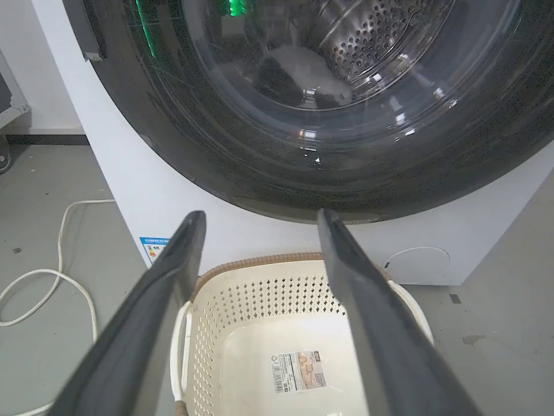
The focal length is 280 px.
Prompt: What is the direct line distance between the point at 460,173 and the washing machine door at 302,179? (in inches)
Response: They're about 6.9 inches apart.

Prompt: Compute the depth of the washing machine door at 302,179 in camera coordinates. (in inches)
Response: Around 13.4 inches.

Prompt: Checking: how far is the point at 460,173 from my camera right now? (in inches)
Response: The point at 460,173 sits about 12.4 inches away.

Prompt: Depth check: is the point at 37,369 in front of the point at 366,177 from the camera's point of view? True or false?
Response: false

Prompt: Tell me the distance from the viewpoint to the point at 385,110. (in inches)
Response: Roughly 13.5 inches.

